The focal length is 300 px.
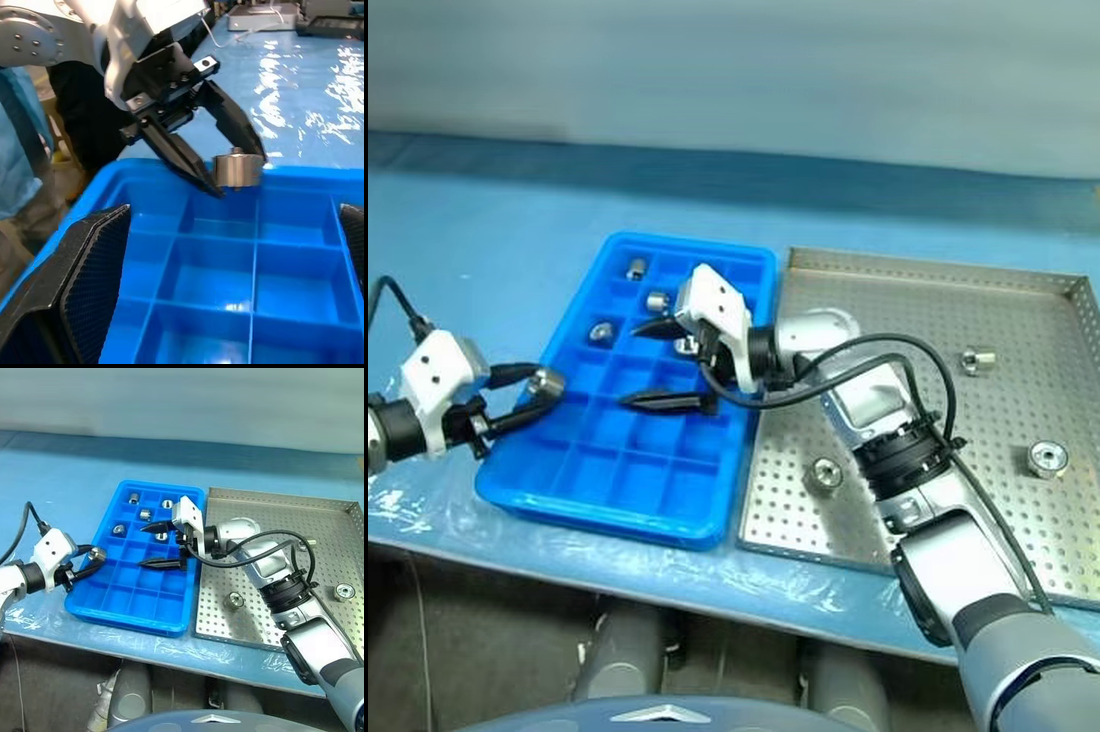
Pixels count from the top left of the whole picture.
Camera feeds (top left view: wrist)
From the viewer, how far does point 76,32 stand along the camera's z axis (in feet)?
0.727

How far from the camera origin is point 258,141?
8.72 inches

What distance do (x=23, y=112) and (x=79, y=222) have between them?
66.0 centimetres

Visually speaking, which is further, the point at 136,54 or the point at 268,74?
the point at 268,74

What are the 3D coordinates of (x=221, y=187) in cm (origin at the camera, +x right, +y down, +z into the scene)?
(3.1, 0.4, 23.0)

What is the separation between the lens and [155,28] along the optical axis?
0.488 ft

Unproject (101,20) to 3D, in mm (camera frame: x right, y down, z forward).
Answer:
(-56, -112, 210)

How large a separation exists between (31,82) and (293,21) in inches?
25.85

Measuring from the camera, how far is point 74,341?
0.062 meters

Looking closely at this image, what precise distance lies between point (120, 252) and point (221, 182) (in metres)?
0.125

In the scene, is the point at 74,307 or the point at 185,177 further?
the point at 185,177

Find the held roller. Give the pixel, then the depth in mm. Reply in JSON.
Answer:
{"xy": [237, 168], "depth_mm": 198}

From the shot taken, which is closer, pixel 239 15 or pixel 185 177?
pixel 185 177

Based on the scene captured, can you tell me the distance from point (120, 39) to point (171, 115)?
65 millimetres

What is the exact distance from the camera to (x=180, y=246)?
211 mm

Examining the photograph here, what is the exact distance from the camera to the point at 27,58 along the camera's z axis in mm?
239

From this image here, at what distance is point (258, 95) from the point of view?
1.572 ft

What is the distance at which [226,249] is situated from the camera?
0.669 feet
